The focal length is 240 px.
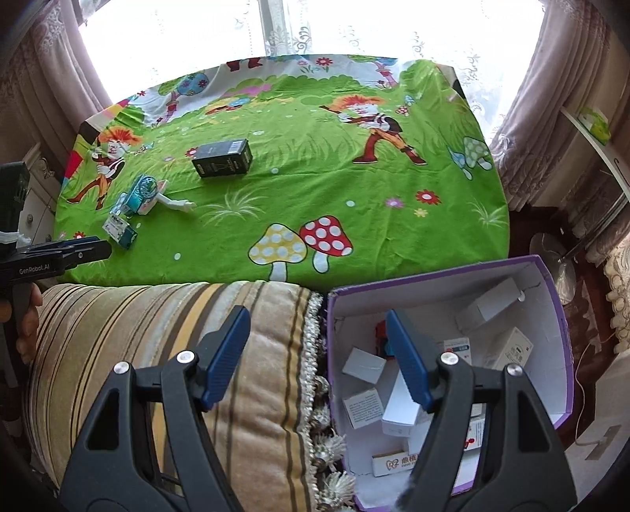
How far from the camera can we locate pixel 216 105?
0.500m

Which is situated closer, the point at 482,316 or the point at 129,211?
the point at 482,316

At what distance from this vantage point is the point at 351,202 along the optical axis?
29.9 centimetres

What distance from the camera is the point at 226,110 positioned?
474 millimetres

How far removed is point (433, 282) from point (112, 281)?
432 millimetres

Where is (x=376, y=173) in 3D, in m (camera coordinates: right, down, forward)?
(0.081, -0.101, 0.327)

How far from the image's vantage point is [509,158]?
697mm

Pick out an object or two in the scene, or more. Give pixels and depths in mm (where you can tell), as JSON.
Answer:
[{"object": "shelf", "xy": [603, 149]}, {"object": "striped tasselled cushion", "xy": [158, 335], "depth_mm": 146}, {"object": "purple box", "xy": [552, 307]}, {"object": "black box", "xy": [221, 157], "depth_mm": 310}, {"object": "fan", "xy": [146, 194], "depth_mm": 299}]

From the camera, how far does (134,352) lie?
0.423ft

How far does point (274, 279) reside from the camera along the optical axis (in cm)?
25.0

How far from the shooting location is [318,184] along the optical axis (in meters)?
0.314

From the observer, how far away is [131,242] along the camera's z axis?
28.4 centimetres

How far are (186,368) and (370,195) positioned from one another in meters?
0.283

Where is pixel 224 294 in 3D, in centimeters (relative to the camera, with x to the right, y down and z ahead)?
(-8.2, 4.3, 19.8)

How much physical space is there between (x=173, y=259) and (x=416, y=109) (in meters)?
0.485

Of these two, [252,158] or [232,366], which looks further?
[252,158]

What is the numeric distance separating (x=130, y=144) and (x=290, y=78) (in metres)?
0.449

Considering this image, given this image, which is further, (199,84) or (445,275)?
(199,84)
